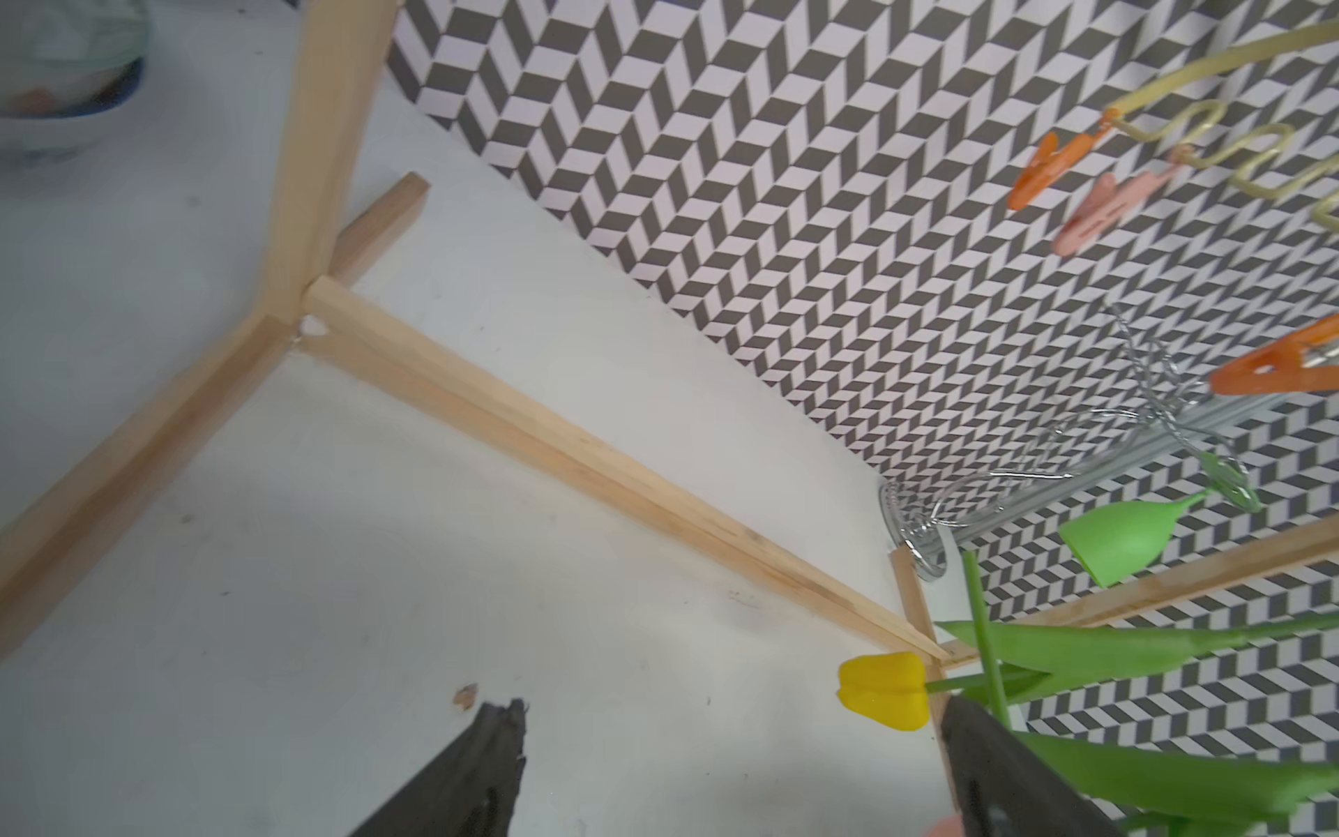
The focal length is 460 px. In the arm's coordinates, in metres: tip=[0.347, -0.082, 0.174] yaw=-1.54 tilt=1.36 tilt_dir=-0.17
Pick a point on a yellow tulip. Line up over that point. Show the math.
Yellow tulip: at (883, 688)
Spot straight below the gripper: (415, 831)
Error right in the image ≈ 0.162 m
Error up in the image ≈ 0.060 m
Image right, in the arm's axes = (cos(yaw), sin(yaw)) = (cos(-1.54), sin(-1.54)) = (0.031, -1.000)
Image up, in the arm's axes = (-sin(yaw), cos(yaw)) = (1.000, 0.031)
Move = error right · image right + error up · image up = 0.162 · (0.031, -1.000) + 0.060 · (1.000, 0.031) = (0.065, -0.160) m
Target = tip + move = (0.347, -0.082) + (0.065, -0.160) = (0.412, -0.242) m
Length of the move = √(0.065² + (-0.160)²) = 0.173 m
Lined up before the move (within 0.02 m)? 0.173 ≥ 0.02, so no
